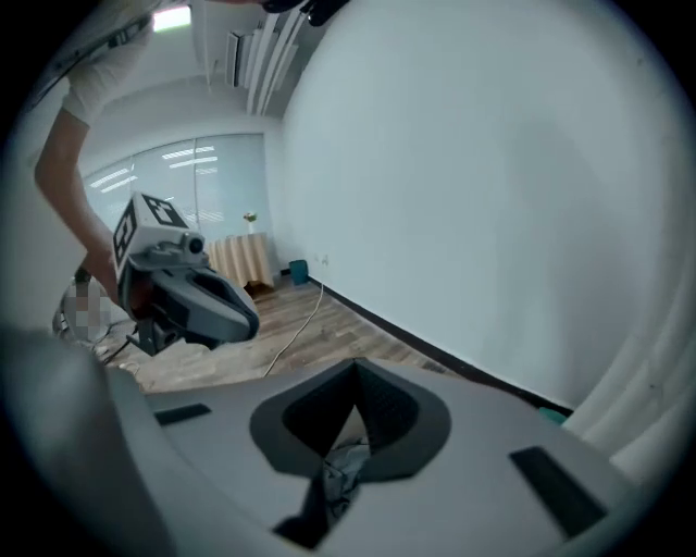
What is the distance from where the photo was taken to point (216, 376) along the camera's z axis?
0.645m

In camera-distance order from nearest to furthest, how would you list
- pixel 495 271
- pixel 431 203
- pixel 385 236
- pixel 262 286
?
pixel 495 271 → pixel 431 203 → pixel 385 236 → pixel 262 286

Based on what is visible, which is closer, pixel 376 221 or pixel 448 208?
pixel 448 208

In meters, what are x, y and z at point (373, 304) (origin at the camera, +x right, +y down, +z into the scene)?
(0.151, 0.169, 1.006)

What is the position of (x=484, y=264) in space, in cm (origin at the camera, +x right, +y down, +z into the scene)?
(46.2, -4.1, 46.9)

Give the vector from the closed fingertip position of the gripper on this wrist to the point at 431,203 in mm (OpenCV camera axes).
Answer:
(328, -339, 469)

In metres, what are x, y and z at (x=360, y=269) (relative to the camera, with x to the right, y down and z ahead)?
(0.070, -0.048, 1.024)

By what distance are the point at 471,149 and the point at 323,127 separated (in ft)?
3.535

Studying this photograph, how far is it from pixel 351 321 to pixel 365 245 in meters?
0.531

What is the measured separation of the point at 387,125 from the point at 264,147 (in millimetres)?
2069

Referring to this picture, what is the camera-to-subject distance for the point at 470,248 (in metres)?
0.500

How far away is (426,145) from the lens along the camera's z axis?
50.3cm

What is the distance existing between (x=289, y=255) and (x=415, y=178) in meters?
1.781

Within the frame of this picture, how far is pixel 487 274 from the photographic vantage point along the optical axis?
1.527 feet

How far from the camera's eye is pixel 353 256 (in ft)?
3.437

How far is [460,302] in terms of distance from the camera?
1.893ft

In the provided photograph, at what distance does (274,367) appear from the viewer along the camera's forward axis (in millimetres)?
752

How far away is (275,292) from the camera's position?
166.8 centimetres

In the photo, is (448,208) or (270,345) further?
(270,345)

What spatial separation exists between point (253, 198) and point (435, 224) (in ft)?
7.189

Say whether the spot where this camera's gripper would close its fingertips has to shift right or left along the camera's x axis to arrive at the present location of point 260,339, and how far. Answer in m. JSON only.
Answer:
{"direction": "left", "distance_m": 0.571}

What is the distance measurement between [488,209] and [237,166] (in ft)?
8.330

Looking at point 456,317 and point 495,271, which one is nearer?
point 495,271

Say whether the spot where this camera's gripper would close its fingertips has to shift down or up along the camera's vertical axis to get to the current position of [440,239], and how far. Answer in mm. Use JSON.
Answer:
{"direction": "up", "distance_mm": 198}

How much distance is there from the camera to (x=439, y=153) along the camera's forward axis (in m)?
0.477

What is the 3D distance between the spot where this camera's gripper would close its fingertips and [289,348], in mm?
929

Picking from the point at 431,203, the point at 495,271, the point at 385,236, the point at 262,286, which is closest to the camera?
the point at 495,271
